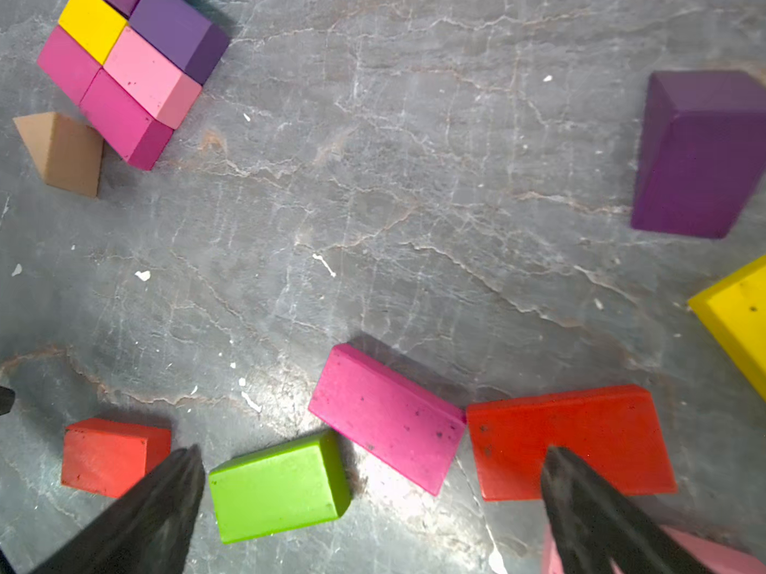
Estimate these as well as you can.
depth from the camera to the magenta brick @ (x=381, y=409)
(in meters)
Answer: ~0.145 m.
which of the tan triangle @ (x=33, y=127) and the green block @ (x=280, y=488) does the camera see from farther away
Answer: The tan triangle.
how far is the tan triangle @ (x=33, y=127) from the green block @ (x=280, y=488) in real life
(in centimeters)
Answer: ~23.8 cm.
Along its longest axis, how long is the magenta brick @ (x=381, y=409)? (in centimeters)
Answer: ~5.9 cm.
